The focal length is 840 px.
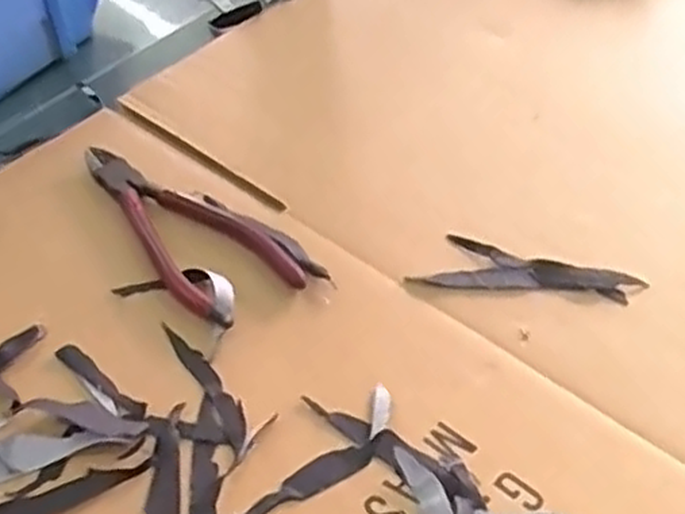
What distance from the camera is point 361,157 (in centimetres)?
49.2

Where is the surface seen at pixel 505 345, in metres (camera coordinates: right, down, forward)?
(0.076, 0.041, 0.398)

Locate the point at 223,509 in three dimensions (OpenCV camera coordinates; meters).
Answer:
(-0.048, 0.102, 0.341)

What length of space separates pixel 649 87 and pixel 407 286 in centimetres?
22.8

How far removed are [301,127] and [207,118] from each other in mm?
57

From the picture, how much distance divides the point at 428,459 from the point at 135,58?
37.0 centimetres

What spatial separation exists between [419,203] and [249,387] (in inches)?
5.81

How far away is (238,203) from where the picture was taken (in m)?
0.47

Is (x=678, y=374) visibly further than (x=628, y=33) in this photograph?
No

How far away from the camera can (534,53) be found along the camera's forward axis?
0.56 m

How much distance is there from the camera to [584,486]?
0.35 metres

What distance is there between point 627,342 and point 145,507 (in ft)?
0.76

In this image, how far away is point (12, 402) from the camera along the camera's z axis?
0.37 metres

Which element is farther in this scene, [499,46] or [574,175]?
[499,46]

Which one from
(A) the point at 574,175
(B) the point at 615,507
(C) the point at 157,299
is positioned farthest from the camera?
(A) the point at 574,175

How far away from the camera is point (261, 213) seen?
1.517 ft

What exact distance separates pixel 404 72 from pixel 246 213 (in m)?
0.15

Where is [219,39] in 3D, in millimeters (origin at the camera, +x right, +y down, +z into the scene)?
(-84, -149, 577)

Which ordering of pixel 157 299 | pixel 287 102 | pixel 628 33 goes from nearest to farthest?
1. pixel 157 299
2. pixel 287 102
3. pixel 628 33

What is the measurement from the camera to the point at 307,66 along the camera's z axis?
1.800 ft

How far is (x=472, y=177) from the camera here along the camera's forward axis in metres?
0.48

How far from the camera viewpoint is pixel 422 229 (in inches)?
17.74
